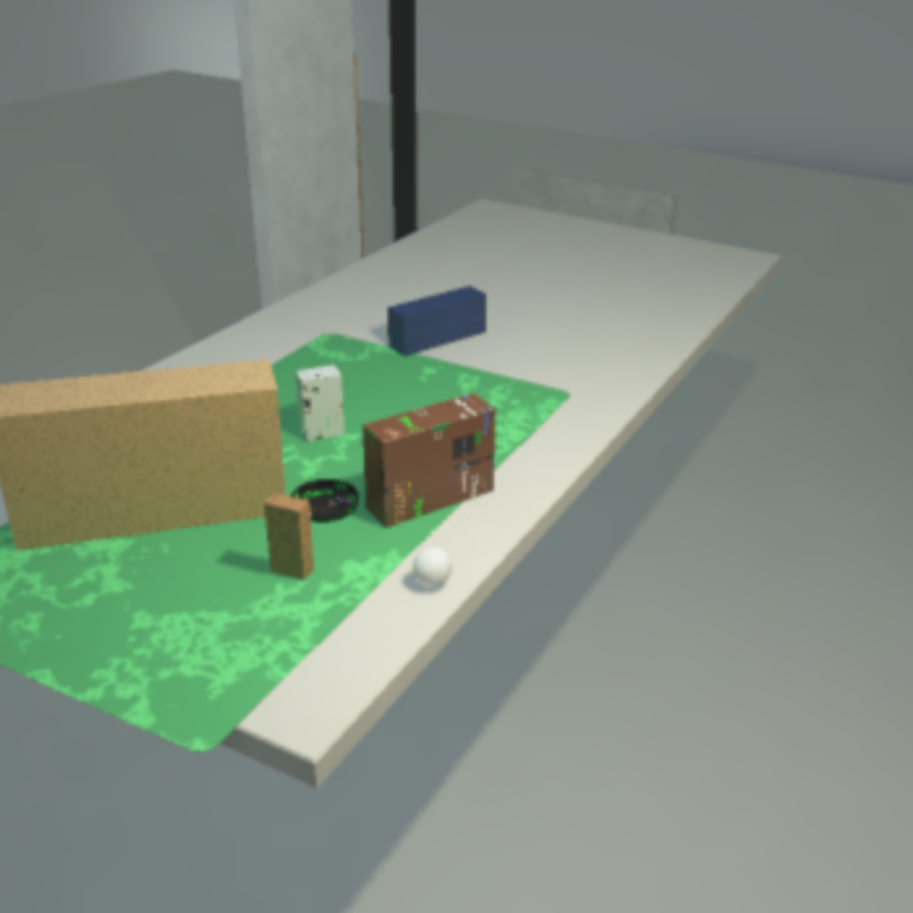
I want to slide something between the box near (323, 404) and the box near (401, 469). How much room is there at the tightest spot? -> Roughly 14.8 cm.
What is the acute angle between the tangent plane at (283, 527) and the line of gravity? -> Roughly 0°.
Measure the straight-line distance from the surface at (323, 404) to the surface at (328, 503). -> Roughly 14.4 cm.
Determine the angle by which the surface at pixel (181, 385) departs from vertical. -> Roughly 88°.
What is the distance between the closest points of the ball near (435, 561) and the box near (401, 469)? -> Roughly 8.0 cm.
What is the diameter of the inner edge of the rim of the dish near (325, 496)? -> Roughly 6.5 cm.
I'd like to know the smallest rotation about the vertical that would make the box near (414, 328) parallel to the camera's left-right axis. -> Roughly 37°.
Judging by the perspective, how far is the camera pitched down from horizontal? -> Roughly 30°.
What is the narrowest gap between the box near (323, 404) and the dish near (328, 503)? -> Roughly 9.7 cm.
